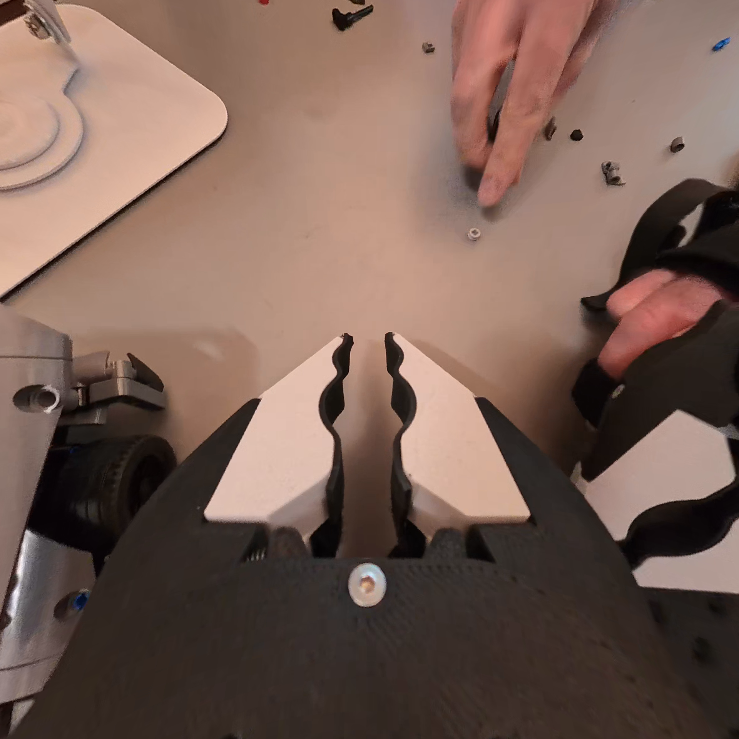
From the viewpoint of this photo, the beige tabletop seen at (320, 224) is 20 cm away.
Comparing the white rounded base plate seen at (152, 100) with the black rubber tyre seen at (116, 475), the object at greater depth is the white rounded base plate.
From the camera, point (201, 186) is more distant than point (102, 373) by 7 cm.
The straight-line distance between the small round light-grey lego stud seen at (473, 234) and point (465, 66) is 9 cm.
